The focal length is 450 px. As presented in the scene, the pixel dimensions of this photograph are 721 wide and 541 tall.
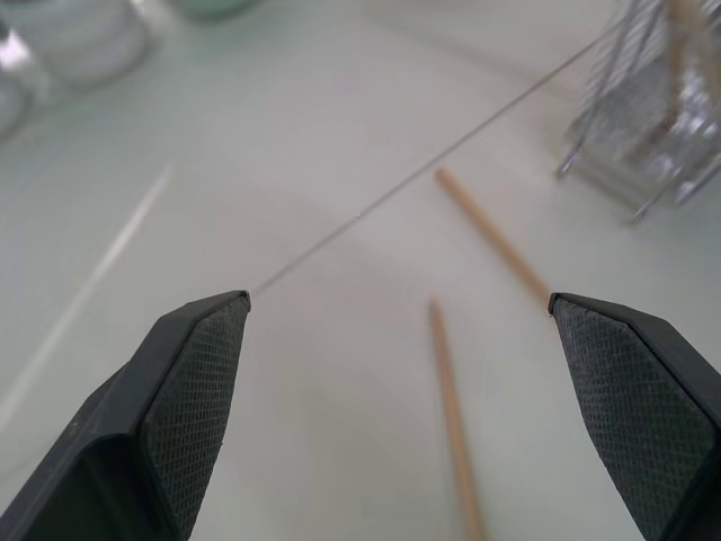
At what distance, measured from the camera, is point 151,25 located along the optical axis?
1.460 feet

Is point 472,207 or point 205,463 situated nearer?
point 205,463

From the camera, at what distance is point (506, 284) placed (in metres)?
0.25

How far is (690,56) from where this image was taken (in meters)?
0.23

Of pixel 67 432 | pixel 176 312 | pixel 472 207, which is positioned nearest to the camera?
pixel 67 432

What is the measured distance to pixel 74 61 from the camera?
396mm

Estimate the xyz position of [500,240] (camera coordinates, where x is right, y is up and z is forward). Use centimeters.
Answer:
(8.4, 1.9, 26.8)

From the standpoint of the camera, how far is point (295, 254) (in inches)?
11.28

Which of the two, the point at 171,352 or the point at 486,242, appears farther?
the point at 486,242

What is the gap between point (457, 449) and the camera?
0.21 metres

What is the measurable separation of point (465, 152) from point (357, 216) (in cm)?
8.8

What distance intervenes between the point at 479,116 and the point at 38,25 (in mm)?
371

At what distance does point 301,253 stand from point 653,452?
0.780 feet

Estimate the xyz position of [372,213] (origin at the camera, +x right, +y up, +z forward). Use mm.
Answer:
(8, 39, 294)

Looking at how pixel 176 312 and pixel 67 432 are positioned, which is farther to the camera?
pixel 176 312

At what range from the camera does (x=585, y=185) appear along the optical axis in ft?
0.91

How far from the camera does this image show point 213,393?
0.259 ft

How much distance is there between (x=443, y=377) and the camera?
0.23 meters

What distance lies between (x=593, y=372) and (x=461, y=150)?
0.25m

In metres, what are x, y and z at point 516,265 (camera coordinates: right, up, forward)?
(0.090, 0.004, 0.257)

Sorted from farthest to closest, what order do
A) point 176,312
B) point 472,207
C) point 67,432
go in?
point 472,207 > point 176,312 > point 67,432

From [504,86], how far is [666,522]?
32.3 centimetres
